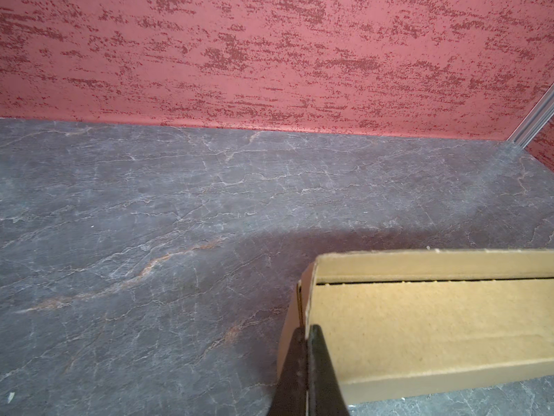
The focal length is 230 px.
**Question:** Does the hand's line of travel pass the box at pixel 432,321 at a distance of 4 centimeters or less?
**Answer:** No

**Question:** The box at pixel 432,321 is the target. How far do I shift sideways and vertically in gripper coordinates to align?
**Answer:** 7.5 centimeters to the right, then 3.0 centimeters down

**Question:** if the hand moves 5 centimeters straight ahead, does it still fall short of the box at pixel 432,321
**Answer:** No

